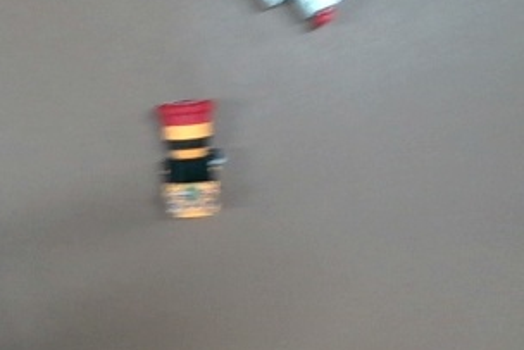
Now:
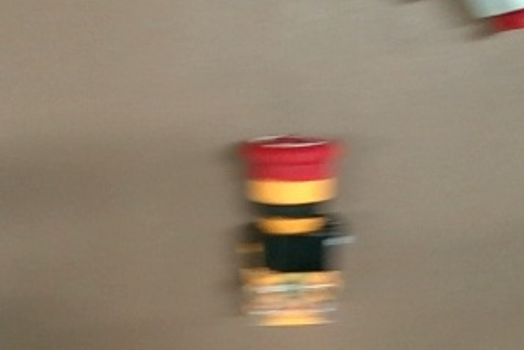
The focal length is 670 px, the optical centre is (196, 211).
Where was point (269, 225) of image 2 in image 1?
[174, 154]
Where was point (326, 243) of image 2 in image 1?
[209, 164]
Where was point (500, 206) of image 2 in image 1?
[332, 139]
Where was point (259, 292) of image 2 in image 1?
[170, 196]
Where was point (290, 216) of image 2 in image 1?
[186, 147]
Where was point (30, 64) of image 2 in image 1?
[26, 65]
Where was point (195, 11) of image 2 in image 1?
[125, 26]
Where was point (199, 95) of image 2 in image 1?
[131, 78]
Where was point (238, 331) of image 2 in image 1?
[167, 230]
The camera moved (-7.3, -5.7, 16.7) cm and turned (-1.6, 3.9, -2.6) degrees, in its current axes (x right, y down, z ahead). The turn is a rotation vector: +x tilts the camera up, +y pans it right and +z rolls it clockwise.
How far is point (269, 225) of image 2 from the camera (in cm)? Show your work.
Match in image 1: (174, 154)
Lens distortion: small
Corrected for the turn = (174, 154) rotated by (1.6, -3.9, 2.6) degrees = (131, 133)
Shift in x = 131 - 269 = -138 px
Pixels from centre = 131 - 196 = -65 px
Depth = (focal length · move right - pixels from centre · move ahead) / shift = (670 · (-7.3) - (-65) · 16.7) / (-138) = (-4891 - (-1085.5)) / (-138) = -3805.5 / (-138) = 27.6 cm
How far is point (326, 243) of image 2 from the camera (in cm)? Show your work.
Match in image 1: (209, 164)
Lens distortion: small
Corrected for the turn = (209, 164) rotated by (1.6, -3.9, 2.6) degrees = (166, 145)
Shift in x = 166 - 326 = -160 px
Pixels from centre = 166 - 196 = -30 px
Depth = (focal length · move right - pixels from centre · move ahead) / shift = (670 · (-7.3) - (-30) · 16.7) / (-160) = (-4891 - (-501)) / (-160) = -4390 / (-160) = 27.4 cm
